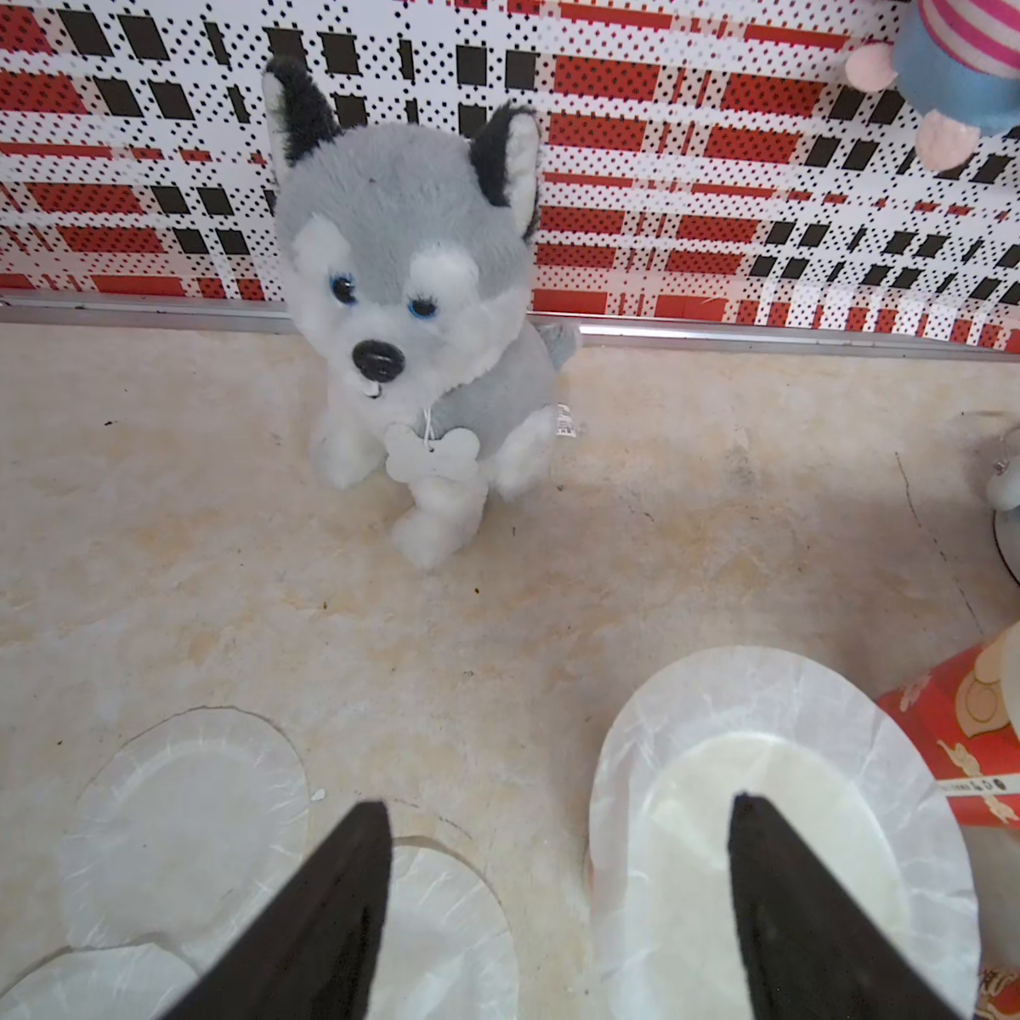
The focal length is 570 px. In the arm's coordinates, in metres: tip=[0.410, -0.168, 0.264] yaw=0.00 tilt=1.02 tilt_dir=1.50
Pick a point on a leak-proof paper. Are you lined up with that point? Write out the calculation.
Leak-proof paper: pixel (722, 706)
Going straight down, the gripper lands at: (499, 860)
Error right in the picture ≈ 0.065 m
Error up in the picture ≈ 0.039 m
Picture right, in the arm's axes = (cos(yaw), sin(yaw)) = (cos(0.00), sin(0.00)) = (1.000, 0.000)
Picture up, in the arm's axes = (-sin(yaw), cos(yaw)) = (0.000, 1.000)
Move = error right × picture right + error up × picture up = 0.065 × (1.000, 0.000) + 0.039 × (0.000, 1.000) = (0.065, 0.039) m
Goal = tip + move = (0.410, -0.168) + (0.065, 0.039) = (0.475, -0.129) m
Distance to move = √(0.065² + 0.039²) = 0.076 m
Lined up (within 0.02 m)? 0.076 ≥ 0.02, so no
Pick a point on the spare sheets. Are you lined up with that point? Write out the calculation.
Spare sheets: pixel (184, 813)
Going straight down, the gripper lands at: (499, 860)
Error right in the picture ≈ -0.167 m
Error up in the picture ≈ 0.019 m
Picture right, in the arm's axes = (cos(yaw), sin(yaw)) = (cos(0.00), sin(0.00)) = (1.000, 0.000)
Picture up, in the arm's axes = (-sin(yaw), cos(yaw)) = (0.000, 1.000)
Move = error right × picture right + error up × picture up = -0.167 × (1.000, 0.000) + 0.019 × (0.000, 1.000) = (-0.167, 0.019) m
Goal = tip + move = (0.410, -0.168) + (-0.167, 0.019) = (0.243, -0.149) m
Distance to move = √((-0.167)² + 0.019²) = 0.168 m
Lined up (within 0.02 m)? 0.168 ≥ 0.02, so no
